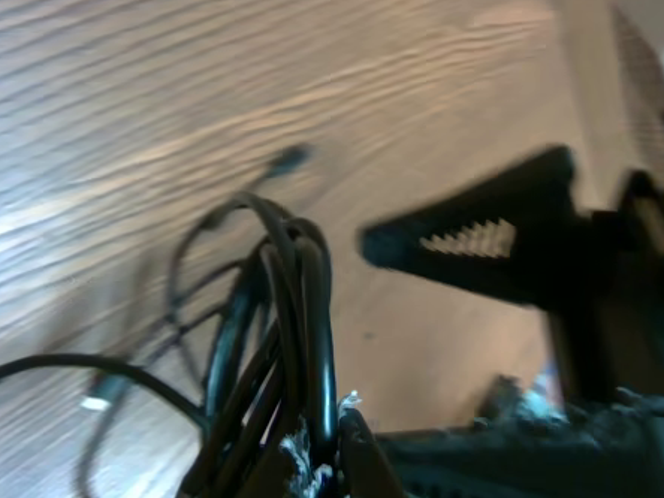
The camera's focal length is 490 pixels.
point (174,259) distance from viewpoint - 300 mm
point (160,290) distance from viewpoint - 293 mm
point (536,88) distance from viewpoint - 642 mm
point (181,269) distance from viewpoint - 303 mm
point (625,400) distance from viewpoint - 116 mm
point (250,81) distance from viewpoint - 344 mm
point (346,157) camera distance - 403 mm
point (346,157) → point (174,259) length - 171 mm
